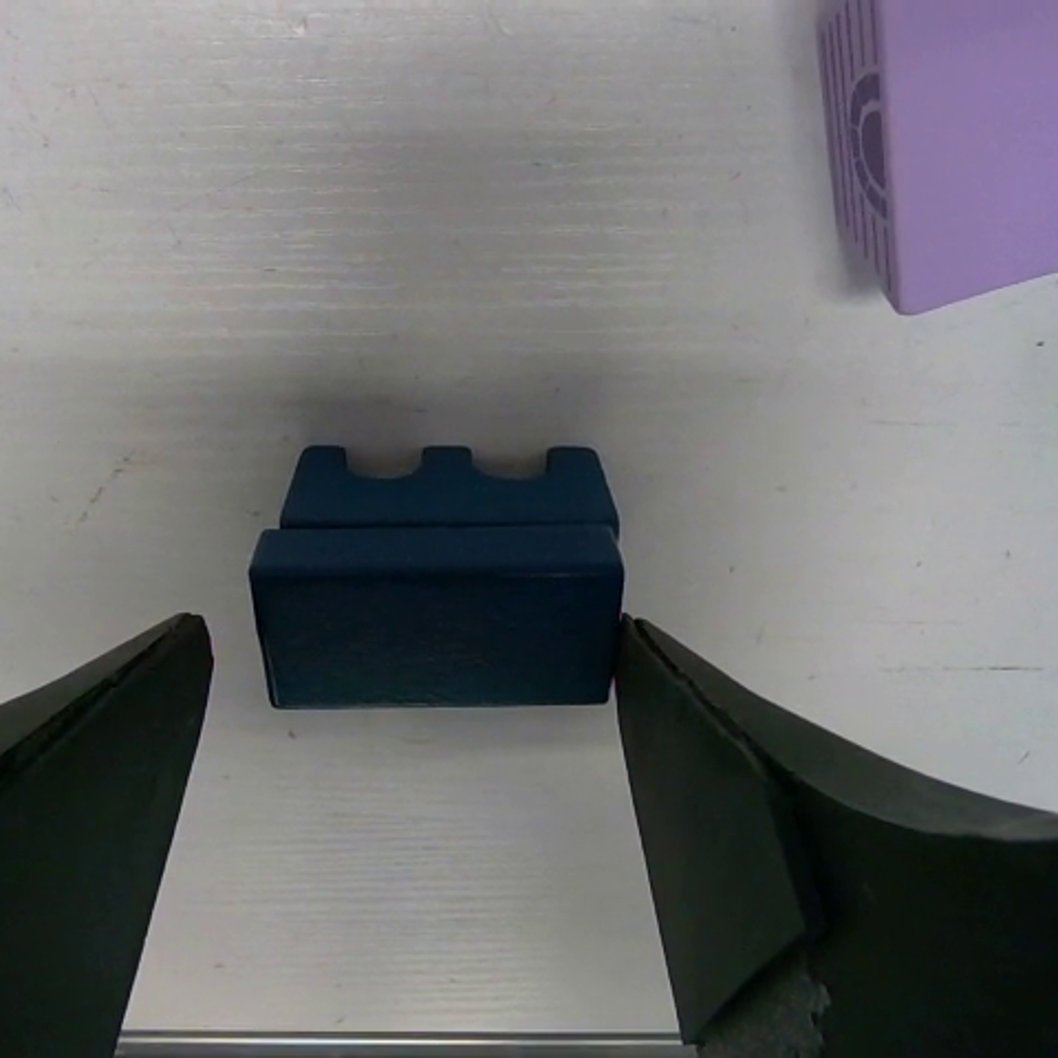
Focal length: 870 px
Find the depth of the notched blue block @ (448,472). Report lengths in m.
approx. 0.164 m

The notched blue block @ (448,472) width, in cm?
approx. 6.0 cm

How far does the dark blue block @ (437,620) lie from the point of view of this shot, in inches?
approx. 5.6 in

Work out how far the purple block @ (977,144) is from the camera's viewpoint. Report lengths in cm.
approx. 12.1 cm

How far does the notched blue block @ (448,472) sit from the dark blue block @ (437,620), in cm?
approx. 3.3 cm

